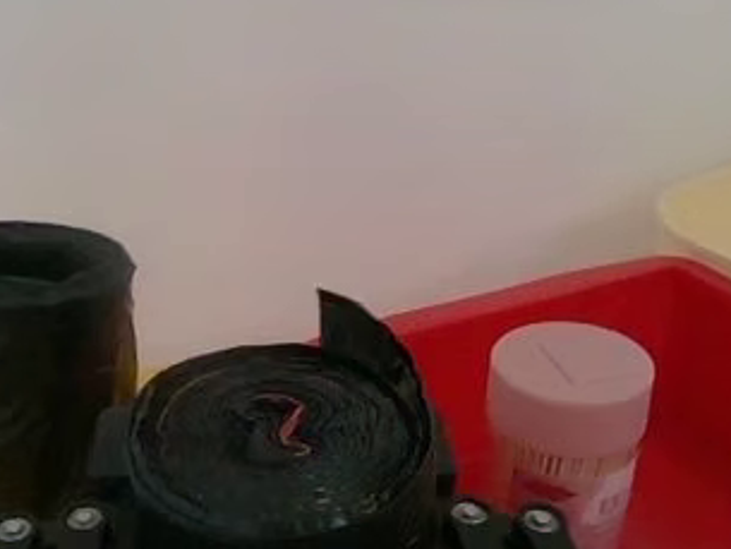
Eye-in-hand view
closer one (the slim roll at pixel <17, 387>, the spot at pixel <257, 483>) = the spot at pixel <257, 483>
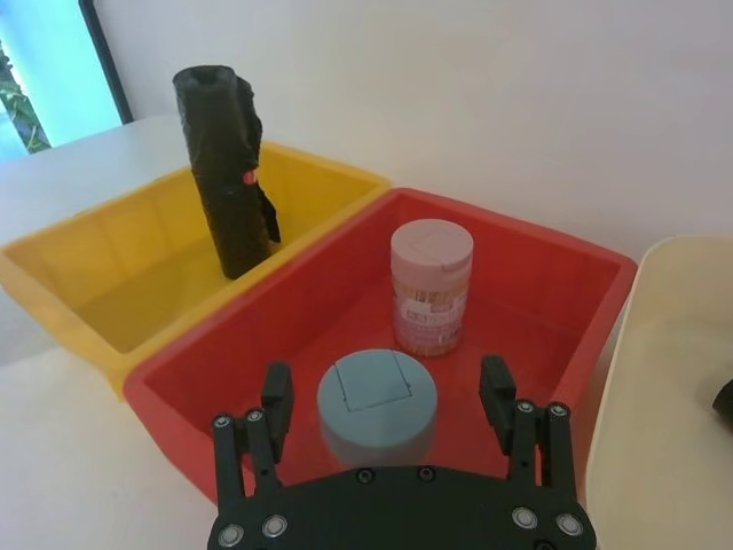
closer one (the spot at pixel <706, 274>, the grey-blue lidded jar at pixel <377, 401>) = the grey-blue lidded jar at pixel <377, 401>
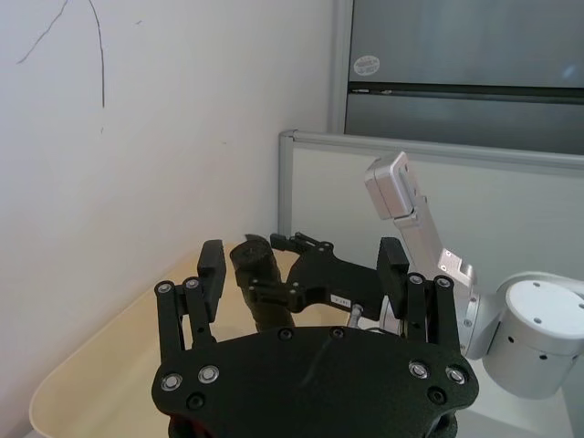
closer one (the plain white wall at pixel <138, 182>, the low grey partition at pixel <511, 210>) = the plain white wall
